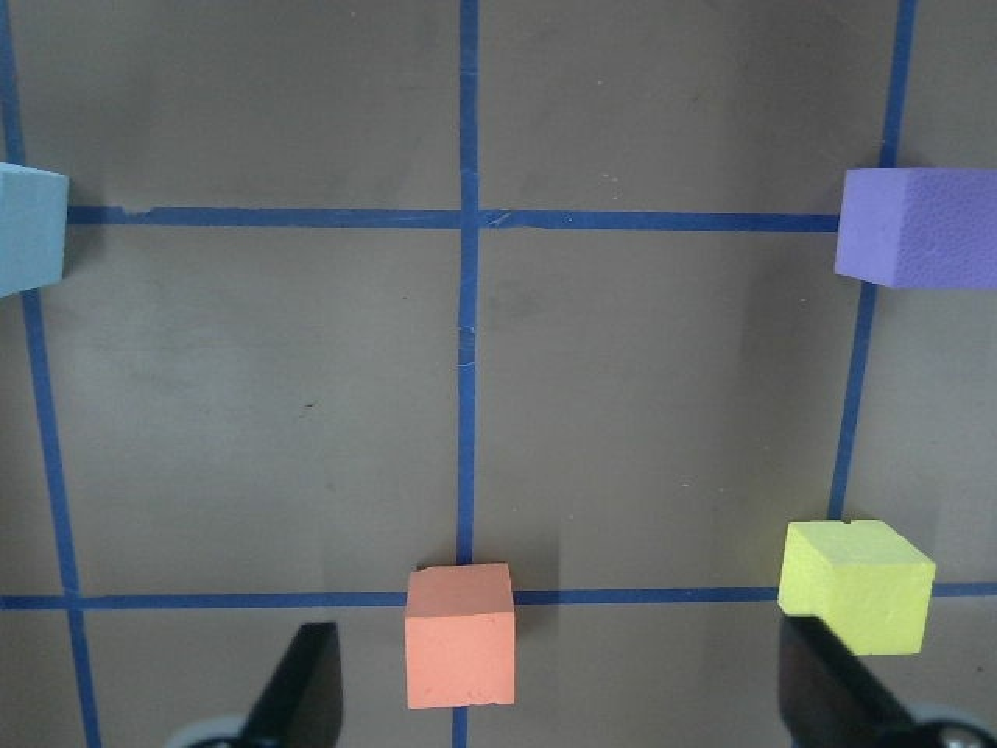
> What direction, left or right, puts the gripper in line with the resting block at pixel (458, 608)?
left
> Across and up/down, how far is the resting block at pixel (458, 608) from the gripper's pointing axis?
left by 3.8 cm / down by 9.9 cm
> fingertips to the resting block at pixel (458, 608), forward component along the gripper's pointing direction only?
23.9 cm
